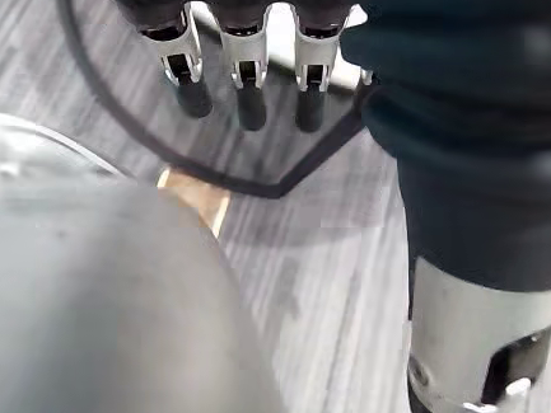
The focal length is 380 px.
Identify whichever of the grey plank floor at (27, 5) and point (526, 85) lies farther from the camera. -> the grey plank floor at (27, 5)
Identify whichever of point (477, 287) and point (433, 397) lies farther from the camera. -> point (433, 397)
Identify whichever of point (330, 46) and point (449, 400) lies farther from the camera. -> point (330, 46)
How far off is point (449, 400) from point (330, 46)? -> approximately 12.1 centimeters
Compute the norm of the vector from point (438, 278) to the grey plank floor at (27, 5). -> approximately 67.9 centimeters
Checking: how far is point (378, 57) from point (433, 397)? -> approximately 8.0 centimeters
